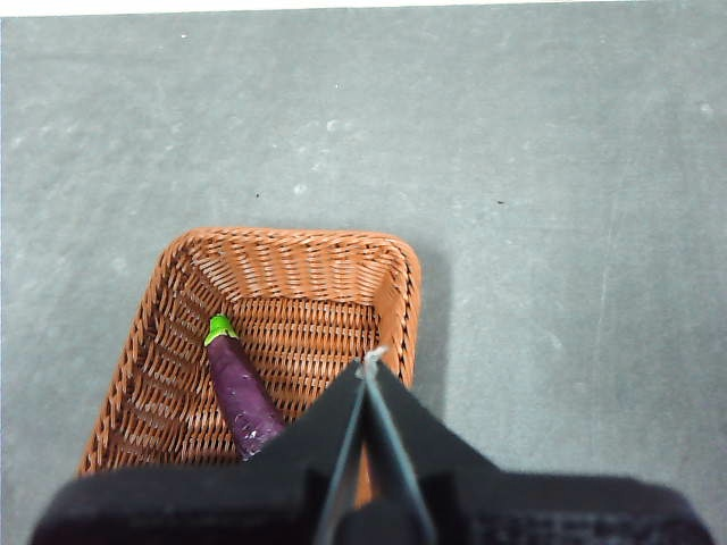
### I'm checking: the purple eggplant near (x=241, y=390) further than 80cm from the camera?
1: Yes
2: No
2

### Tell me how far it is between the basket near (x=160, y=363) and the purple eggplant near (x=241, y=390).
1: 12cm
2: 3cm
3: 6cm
3

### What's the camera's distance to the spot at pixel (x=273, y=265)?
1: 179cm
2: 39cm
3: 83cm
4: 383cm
2

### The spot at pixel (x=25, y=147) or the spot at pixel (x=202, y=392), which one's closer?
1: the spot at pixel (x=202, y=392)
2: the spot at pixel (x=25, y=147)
1

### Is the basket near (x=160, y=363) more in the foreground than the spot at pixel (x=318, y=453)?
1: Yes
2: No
2

